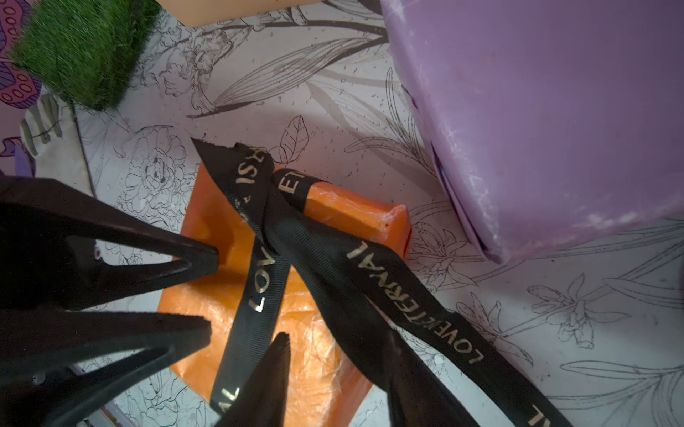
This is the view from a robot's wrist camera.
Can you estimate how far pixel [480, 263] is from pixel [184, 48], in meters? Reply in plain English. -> In the real scene, pixel [184, 48] and pixel [480, 263] are separated by 0.38 m, point to point.
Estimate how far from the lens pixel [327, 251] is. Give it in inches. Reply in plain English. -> Pixel [327, 251] is at a depth of 4 in.
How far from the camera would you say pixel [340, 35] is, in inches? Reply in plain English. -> The z-distance from the camera to pixel [340, 35] is 9 in.
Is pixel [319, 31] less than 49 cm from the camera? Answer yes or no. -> Yes.
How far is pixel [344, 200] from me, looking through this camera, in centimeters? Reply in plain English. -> In this image, the depth of pixel [344, 200] is roughly 12 cm.
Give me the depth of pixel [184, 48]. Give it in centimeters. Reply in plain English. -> The z-distance from the camera to pixel [184, 48] is 29 cm.
